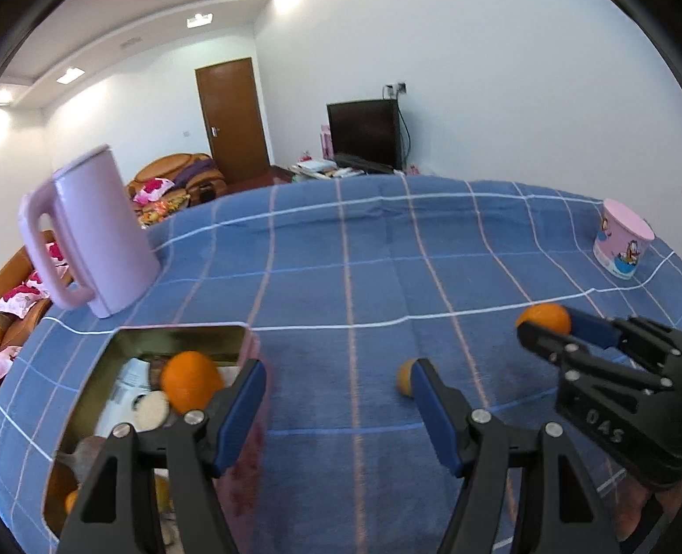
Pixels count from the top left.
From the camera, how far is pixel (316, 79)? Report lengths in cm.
approx. 200.0 centimeters
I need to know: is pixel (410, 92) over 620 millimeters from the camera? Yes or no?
yes
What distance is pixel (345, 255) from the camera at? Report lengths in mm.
approx. 300 millimeters
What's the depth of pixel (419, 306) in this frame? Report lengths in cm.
approx. 22.8 centimeters
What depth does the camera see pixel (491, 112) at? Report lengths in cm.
approx. 90.5 centimeters
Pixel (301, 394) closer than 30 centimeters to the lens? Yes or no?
yes
